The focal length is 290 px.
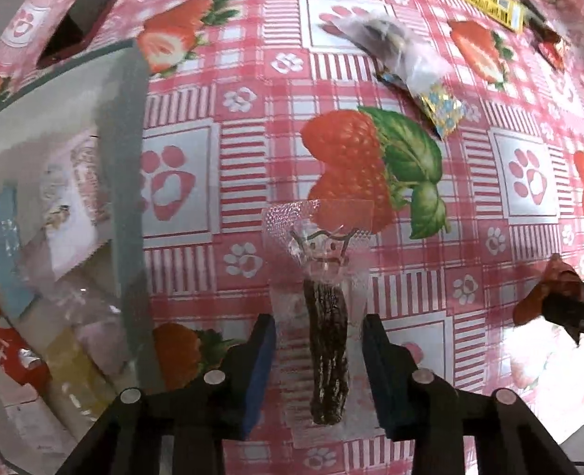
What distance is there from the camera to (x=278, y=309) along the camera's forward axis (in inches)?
5.09

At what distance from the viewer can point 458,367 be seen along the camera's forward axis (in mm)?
139

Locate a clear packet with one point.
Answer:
(385, 39)

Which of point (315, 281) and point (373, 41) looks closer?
point (315, 281)

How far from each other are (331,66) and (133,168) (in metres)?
0.131

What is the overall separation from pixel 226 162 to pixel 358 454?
18.4 centimetres

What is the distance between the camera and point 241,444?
0.430ft

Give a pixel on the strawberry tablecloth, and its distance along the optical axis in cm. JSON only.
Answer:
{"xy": [525, 175], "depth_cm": 15.5}

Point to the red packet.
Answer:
(553, 282)

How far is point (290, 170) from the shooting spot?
0.488ft

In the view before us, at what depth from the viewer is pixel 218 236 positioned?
0.144 metres

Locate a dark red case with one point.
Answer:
[86, 10]

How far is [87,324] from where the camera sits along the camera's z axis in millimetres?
122

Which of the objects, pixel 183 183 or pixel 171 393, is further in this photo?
pixel 183 183

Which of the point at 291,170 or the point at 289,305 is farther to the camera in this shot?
the point at 291,170

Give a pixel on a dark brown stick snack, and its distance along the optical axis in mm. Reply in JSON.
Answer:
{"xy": [327, 352], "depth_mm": 115}

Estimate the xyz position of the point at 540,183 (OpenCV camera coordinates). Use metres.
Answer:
(0.187, -0.045, 0.156)

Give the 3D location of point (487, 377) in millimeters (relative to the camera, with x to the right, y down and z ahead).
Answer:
(125, 91, 139)

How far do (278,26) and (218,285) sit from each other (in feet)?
0.568

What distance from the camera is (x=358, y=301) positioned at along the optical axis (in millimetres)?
125

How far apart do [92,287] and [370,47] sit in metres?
0.219

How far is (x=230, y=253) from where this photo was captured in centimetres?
14.3
